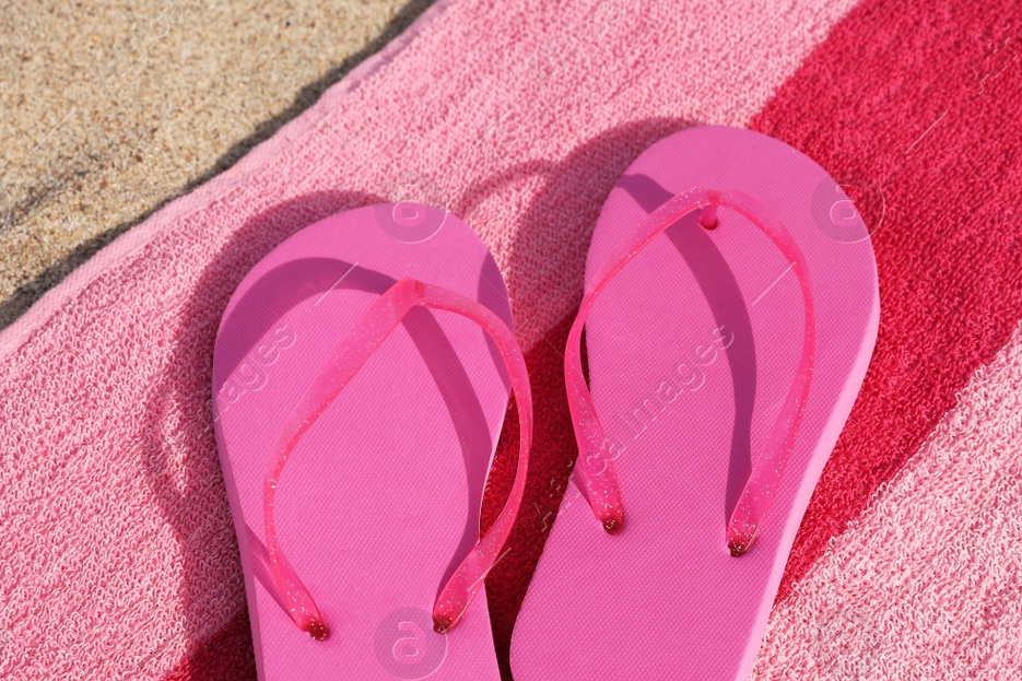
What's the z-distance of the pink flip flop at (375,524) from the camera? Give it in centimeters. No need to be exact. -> 61
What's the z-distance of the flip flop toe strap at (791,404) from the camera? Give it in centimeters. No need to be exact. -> 62
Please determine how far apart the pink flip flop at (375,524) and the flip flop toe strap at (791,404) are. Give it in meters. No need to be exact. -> 0.16
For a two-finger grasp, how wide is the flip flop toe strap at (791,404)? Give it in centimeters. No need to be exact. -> 9
